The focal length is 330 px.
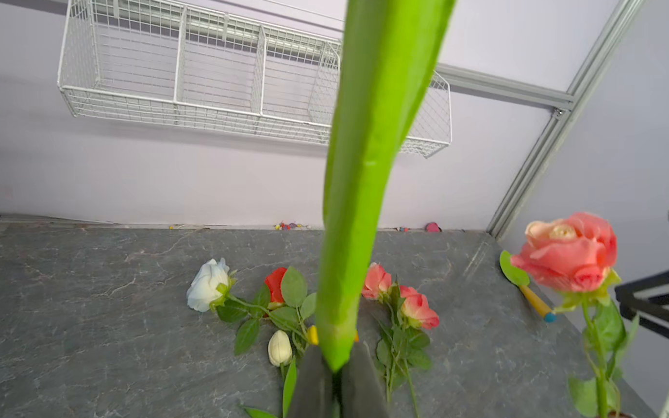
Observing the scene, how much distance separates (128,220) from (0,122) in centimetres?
24.5

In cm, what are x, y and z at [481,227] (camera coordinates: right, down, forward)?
(45.1, 5.0, 102.2)

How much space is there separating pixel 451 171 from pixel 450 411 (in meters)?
0.511

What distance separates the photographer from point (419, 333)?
607 mm

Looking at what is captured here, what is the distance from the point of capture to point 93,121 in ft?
1.766

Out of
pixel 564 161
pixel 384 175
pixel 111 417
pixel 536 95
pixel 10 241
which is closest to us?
pixel 384 175

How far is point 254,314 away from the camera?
54.0 centimetres

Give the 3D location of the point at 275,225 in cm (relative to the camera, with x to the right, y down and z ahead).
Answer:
(-13.8, 3.4, 77.1)

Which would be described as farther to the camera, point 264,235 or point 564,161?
point 564,161

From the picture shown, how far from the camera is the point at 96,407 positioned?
1.346 ft

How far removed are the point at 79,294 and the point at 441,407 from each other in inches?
22.76

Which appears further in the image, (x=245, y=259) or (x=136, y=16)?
(x=245, y=259)

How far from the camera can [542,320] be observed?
0.750 m

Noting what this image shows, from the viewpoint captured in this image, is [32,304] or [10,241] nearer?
[32,304]

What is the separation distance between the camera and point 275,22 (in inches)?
20.20

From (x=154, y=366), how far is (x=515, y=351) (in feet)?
2.070

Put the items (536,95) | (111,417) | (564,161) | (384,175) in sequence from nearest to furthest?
(384,175), (111,417), (536,95), (564,161)

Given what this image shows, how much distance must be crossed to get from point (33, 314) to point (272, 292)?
1.092 feet

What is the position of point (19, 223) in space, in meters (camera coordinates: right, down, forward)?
(-0.556, 0.021, 0.567)

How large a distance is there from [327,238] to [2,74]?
66.5cm

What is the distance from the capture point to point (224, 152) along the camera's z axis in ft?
2.091

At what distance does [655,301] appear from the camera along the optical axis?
33.0 cm

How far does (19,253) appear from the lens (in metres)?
0.525
